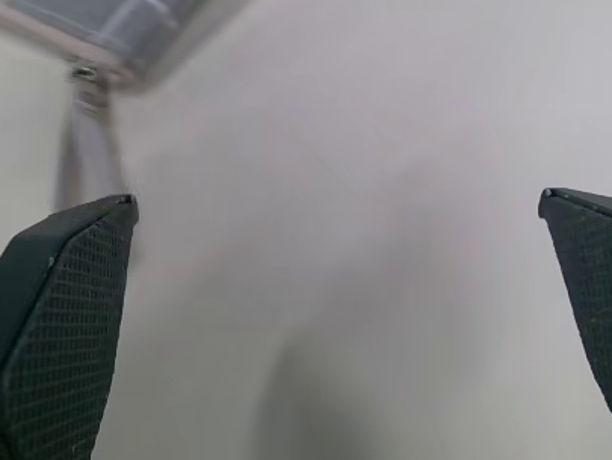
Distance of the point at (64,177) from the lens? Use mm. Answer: About 155 mm
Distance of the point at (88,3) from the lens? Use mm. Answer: About 173 mm
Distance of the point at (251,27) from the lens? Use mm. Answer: About 194 mm
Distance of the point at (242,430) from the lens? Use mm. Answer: About 123 mm
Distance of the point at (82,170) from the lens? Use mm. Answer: About 157 mm
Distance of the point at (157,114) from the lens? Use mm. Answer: About 171 mm
